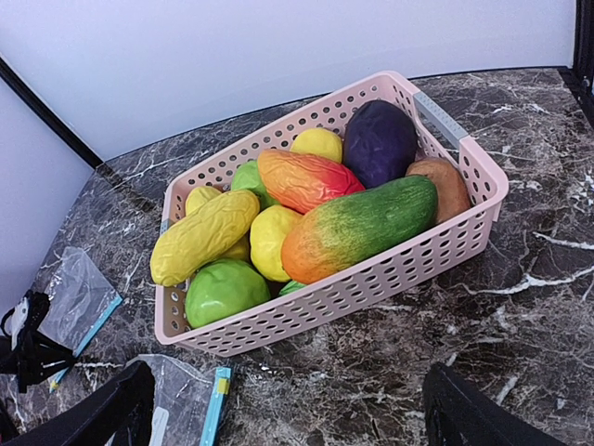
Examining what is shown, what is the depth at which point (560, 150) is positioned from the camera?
24.9cm

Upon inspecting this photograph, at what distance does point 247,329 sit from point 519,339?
0.712 ft

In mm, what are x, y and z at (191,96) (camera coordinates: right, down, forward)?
(-196, -258, 589)

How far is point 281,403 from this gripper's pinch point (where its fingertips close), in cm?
18.4

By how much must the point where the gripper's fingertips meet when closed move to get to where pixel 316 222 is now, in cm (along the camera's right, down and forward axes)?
(1.8, -5.3, 11.5)

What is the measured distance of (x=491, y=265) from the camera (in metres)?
0.232

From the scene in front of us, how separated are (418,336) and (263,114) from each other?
17.11 inches

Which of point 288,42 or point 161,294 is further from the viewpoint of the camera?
point 288,42

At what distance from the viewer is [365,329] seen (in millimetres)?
255

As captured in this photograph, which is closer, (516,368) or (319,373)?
(516,368)

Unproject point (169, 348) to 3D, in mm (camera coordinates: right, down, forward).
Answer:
(-138, 145, 332)

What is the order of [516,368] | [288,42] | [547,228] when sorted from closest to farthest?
[516,368], [547,228], [288,42]

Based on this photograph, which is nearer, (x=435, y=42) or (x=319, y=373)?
(x=319, y=373)

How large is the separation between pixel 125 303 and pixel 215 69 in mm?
423

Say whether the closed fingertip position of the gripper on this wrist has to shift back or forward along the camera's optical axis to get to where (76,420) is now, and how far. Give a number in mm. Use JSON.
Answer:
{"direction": "back", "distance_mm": 39}

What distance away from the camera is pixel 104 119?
2.306ft

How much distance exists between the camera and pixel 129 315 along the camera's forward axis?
394 mm

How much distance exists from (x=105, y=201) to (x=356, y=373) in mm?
653

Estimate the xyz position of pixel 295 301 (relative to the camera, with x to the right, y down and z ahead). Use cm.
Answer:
(0.5, 5.5, 22.0)

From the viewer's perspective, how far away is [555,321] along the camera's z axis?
0.180 meters

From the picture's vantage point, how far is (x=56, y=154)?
75.4cm

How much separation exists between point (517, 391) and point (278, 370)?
0.201 metres

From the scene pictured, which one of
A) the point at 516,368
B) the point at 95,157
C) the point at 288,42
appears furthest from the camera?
the point at 95,157

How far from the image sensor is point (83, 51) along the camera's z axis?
52.2 centimetres

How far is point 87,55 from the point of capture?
531 mm

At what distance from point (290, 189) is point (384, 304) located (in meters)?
0.128

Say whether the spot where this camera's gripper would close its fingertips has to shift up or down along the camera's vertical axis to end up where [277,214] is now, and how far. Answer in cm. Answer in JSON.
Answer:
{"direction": "up", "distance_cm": 6.0}
